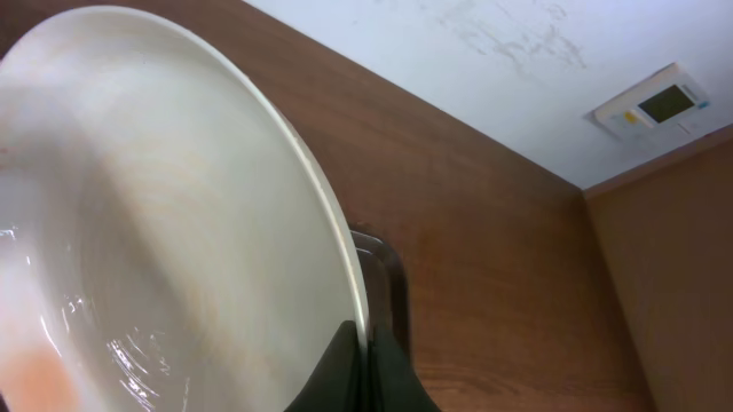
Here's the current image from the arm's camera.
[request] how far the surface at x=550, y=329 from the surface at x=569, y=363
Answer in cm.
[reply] 5.2 centimeters
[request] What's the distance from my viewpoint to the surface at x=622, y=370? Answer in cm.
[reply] 58.7 centimeters
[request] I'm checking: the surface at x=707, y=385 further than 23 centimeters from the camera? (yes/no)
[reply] yes
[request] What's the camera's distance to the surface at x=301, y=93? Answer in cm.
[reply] 44.5 centimeters
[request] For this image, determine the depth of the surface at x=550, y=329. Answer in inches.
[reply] 20.6 inches
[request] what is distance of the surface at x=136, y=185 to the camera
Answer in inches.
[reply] 5.3 inches
